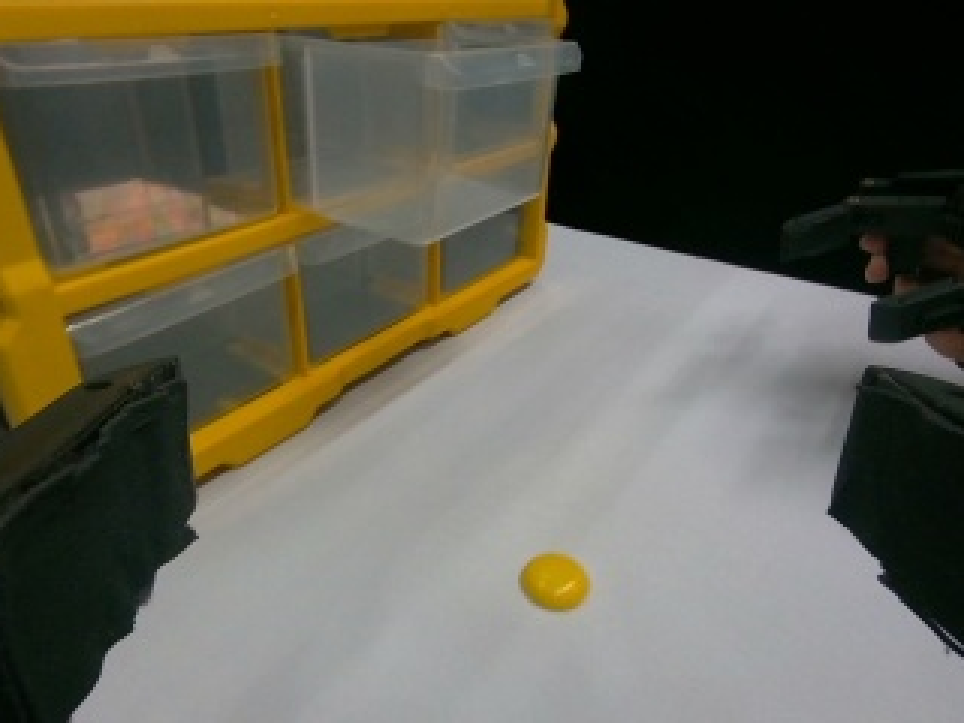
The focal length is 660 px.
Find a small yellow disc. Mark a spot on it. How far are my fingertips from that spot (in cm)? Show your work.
Where the fingertips would meet: at (507, 405), depth ~ 11.4 cm
Small yellow disc: at (555, 579), depth ~ 27.7 cm
Forward = object depth - fingertip depth = 27.7 - 11.4 = 16.3 cm
Right of the fingertips ~ 3.4 cm
Down from the fingertips ~ 8.5 cm
Total distance = sqrt(forward**2 + right**2 + down**2) = sqrt(16.3**2 + 3.4**2 + 8.5**2) = 18.7 cm
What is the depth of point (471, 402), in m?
0.403
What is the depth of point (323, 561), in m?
0.290
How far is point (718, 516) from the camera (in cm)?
32.1
